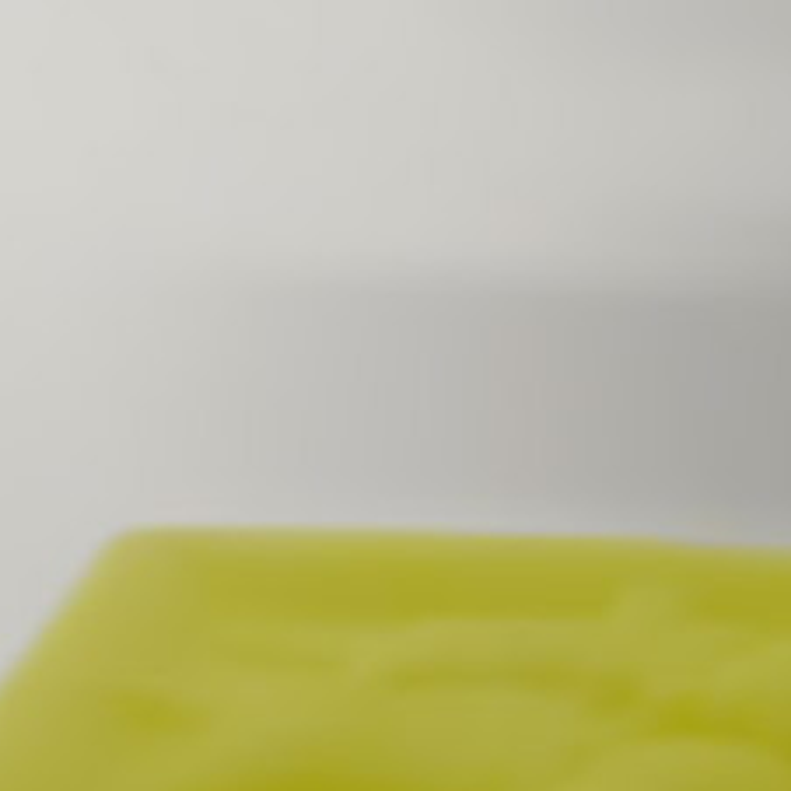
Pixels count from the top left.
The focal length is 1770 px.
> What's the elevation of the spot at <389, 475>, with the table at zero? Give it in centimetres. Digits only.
0
